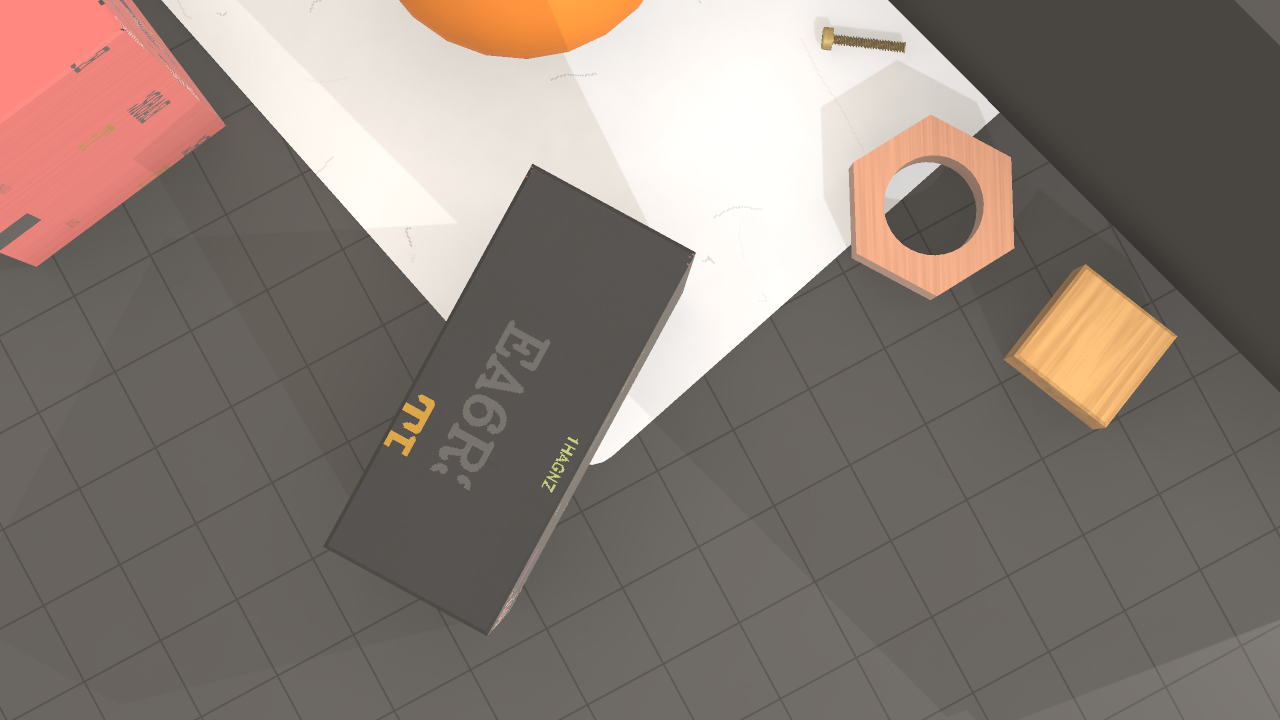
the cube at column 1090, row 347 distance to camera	97 cm.
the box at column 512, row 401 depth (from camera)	83 cm.
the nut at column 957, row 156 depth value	98 cm.
